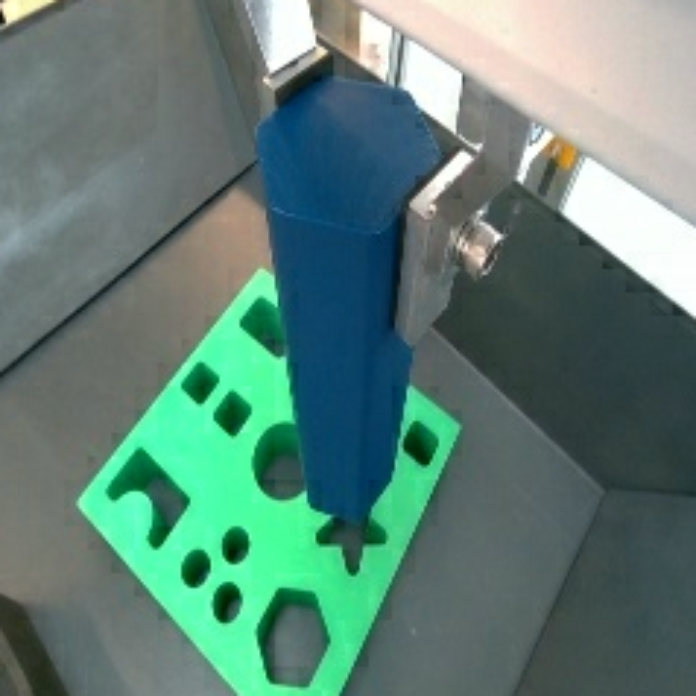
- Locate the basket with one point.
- not found
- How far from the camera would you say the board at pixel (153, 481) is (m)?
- 0.411 metres
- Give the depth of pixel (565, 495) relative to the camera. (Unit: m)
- 0.438 metres
